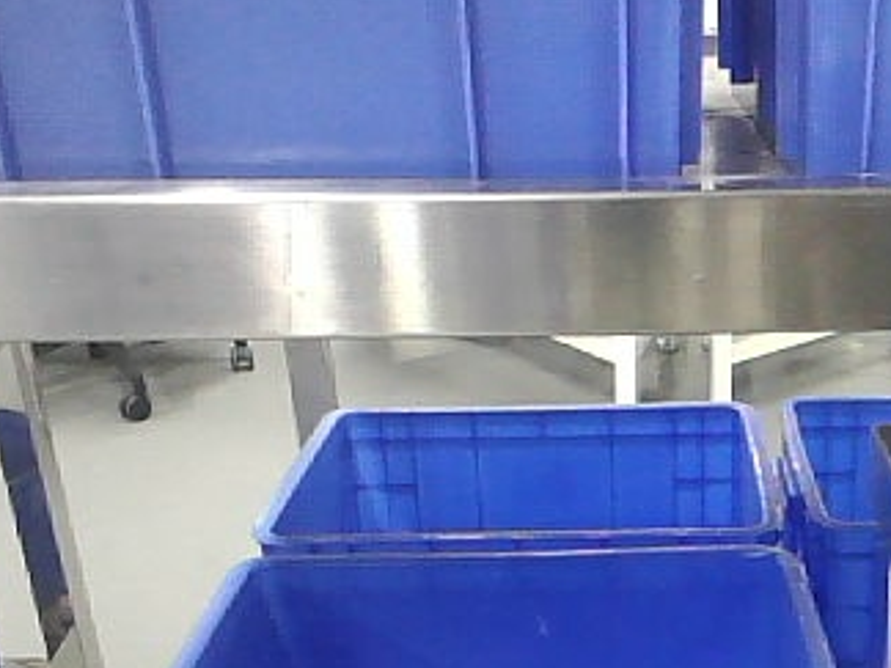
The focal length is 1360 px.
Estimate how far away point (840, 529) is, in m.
0.998
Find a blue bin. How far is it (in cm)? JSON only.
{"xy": [551, 476], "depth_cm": 129.1}
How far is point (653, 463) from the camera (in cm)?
127.6
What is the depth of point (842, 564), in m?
1.011
